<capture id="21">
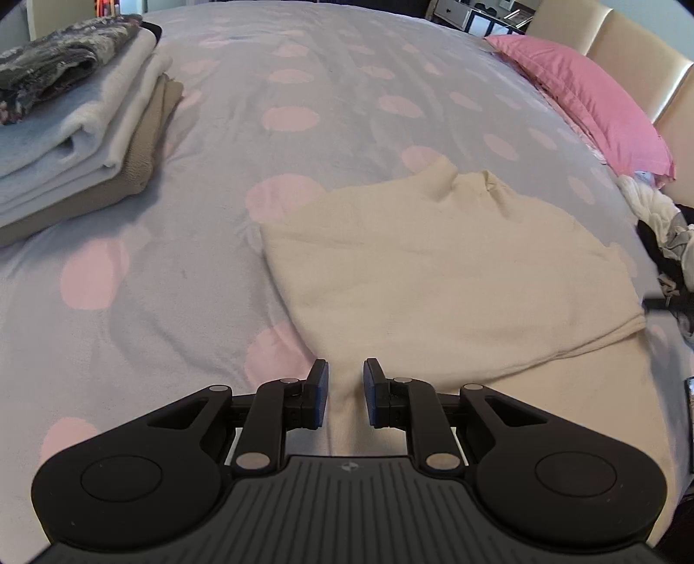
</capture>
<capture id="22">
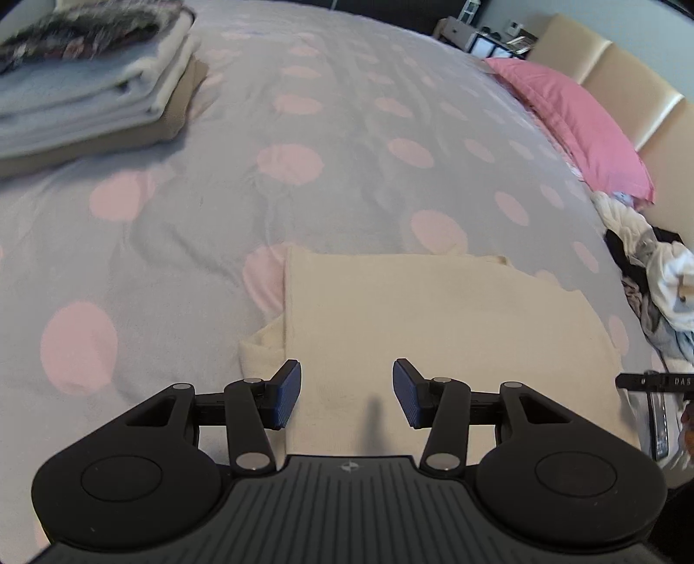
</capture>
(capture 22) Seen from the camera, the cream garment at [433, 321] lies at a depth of 26.1 cm.
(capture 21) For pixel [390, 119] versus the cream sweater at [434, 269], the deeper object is pixel [390, 119].
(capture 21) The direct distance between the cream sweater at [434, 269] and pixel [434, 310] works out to 4.0 cm.
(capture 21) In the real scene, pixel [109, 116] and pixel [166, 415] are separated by 23.1 cm, point to point.
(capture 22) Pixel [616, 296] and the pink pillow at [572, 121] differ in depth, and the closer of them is pixel [616, 296].
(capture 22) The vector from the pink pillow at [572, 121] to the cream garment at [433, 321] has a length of 99.0 cm.
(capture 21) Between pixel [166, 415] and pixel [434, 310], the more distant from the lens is pixel [434, 310].
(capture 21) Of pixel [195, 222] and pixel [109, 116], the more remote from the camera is pixel [195, 222].
